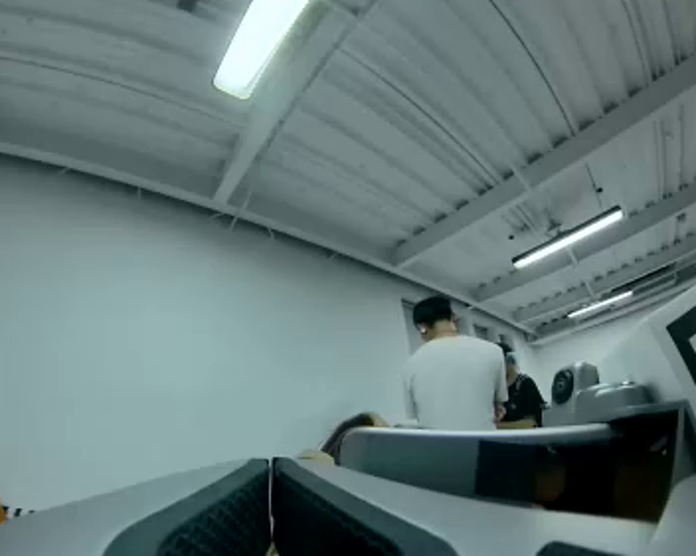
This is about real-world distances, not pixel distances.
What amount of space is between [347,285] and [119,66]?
2.491 metres

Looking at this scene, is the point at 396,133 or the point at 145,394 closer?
the point at 145,394

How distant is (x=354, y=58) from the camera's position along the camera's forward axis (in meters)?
1.582

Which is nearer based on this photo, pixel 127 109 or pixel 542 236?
pixel 127 109

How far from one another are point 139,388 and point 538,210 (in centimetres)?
376.9

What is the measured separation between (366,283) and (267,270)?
1159 millimetres

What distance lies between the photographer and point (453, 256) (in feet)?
11.833

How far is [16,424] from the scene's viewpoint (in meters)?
0.806

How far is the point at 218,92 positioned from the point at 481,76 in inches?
63.36

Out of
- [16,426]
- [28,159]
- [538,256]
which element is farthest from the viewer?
[538,256]

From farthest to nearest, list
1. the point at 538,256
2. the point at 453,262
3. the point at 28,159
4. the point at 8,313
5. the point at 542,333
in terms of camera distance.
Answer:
1. the point at 542,333
2. the point at 453,262
3. the point at 538,256
4. the point at 28,159
5. the point at 8,313

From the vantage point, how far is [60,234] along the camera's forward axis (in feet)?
4.475

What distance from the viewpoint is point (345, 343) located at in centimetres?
261.7

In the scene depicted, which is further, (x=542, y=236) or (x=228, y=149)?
(x=542, y=236)

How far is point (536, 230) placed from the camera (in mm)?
3278

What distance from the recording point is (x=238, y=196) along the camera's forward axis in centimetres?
221.9

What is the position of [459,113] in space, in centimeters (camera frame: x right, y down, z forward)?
(79.1, -111.4, 198.4)

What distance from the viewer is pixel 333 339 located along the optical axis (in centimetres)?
253.9

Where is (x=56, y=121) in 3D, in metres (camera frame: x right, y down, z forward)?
(-1.837, -1.151, 1.313)

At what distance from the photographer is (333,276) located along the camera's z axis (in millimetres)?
2869

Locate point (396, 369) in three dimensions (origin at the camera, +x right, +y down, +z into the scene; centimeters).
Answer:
(50.3, 89.2, 294.8)

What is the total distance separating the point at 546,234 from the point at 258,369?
3.429 meters

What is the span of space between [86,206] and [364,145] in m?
2.017
